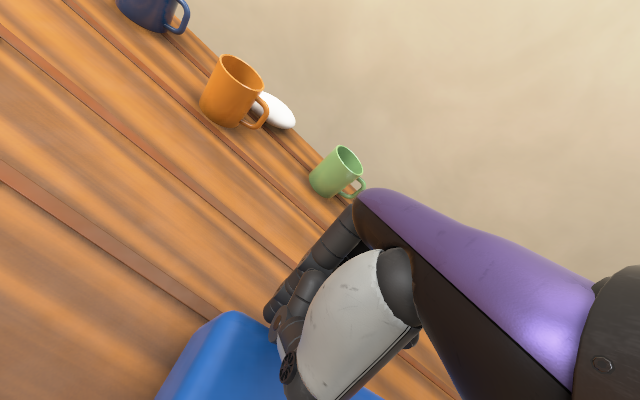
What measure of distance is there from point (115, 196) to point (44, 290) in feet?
0.370

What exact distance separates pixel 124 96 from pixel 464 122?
2.872 ft

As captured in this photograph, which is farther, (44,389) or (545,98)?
(545,98)

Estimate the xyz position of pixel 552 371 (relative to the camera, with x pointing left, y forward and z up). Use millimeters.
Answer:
(-60, 65, -45)

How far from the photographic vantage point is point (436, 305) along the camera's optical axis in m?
0.096

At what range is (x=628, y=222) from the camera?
84.5 cm

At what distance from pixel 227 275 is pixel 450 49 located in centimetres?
81.7

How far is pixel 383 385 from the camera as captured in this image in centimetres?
40.4

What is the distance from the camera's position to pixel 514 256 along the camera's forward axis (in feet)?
0.298

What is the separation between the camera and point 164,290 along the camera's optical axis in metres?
0.272

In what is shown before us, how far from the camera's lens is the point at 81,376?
0.672 feet

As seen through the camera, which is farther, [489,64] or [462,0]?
[489,64]

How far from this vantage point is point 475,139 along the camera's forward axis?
2.701 ft

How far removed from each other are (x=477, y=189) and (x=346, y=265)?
3.143 feet

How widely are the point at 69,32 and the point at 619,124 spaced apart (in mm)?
1267

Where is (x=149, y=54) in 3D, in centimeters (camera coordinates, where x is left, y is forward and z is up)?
(31.3, 45.9, 26.7)

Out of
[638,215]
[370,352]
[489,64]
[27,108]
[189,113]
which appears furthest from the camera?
[638,215]

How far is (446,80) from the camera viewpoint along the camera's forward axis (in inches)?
29.73

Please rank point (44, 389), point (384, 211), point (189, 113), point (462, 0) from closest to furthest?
point (384, 211)
point (44, 389)
point (189, 113)
point (462, 0)

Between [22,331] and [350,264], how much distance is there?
0.268m

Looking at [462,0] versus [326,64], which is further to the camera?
[326,64]

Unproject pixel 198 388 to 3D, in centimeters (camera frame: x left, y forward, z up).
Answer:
(8.7, 18.0, -13.6)

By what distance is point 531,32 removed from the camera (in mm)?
652
